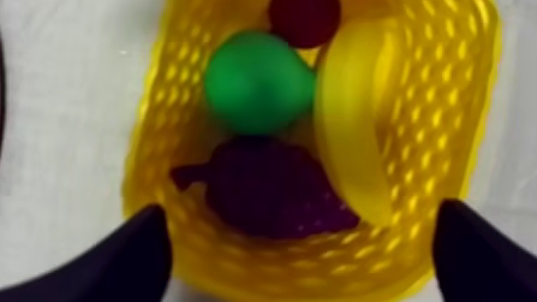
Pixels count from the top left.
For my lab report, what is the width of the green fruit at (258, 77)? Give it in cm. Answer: 6
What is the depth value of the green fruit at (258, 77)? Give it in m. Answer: 0.26
